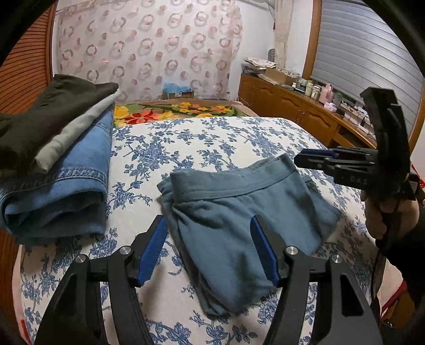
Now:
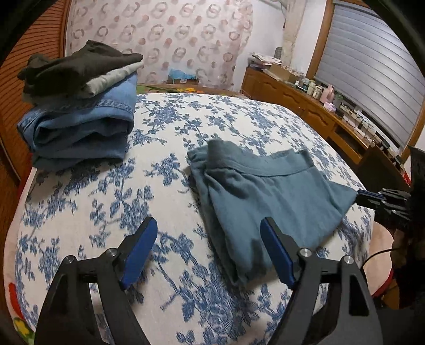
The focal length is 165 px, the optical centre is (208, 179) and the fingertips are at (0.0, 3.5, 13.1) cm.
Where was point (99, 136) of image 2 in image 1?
[70, 212]
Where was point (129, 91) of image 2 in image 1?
[97, 145]
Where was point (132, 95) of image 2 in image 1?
[101, 150]
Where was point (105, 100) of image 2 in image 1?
[66, 169]
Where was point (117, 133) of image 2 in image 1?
[89, 205]
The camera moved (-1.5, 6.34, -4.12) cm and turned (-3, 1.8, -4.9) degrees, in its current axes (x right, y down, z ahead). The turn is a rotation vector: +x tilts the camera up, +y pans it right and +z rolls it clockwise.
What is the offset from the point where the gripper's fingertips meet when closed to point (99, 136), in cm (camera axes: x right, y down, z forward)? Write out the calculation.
Match in image 1: (70, 212)
Lens distortion: too large to triangulate
Depth ~ 15.6 cm
Right of the camera ~ -12.6 cm
Down from the camera ~ -5.0 cm
From the fingertips = (right, down, depth) - fingertips = (-12.6, -5.0, 15.6) - (0.0, 3.5, 13.1) = (-12.6, -8.5, 2.5) cm
Would the fingertips close on that exact spot? no
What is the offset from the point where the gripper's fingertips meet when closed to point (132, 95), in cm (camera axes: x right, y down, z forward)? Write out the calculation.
Match in image 1: (101, 150)
Lens distortion: significant, but it mostly cancels in the depth
Corrected for the turn = (101, 150) rotated by (3, -1.8, 4.9) degrees = (95, 131)
Parallax in x = 95 - 132 = -37 px
Pixels from centre = 95 - 208 = -113 px
Depth = (focal length * move right - pixels from centre * move ahead) / parallax = (165 * (-1.5) - (-113) * (-4.12)) / (-37) = (-247.5 - 465.56) / (-37) = -713.06 / (-37) = 19.3 cm
Right of the camera ~ -10.6 cm
Down from the camera ~ -11.8 cm
From the fingertips = (right, down, depth) - fingertips = (-10.6, -11.8, 19.3) - (0.0, 3.5, 13.1) = (-10.6, -15.3, 6.2) cm
Would the fingertips close on that exact spot? no
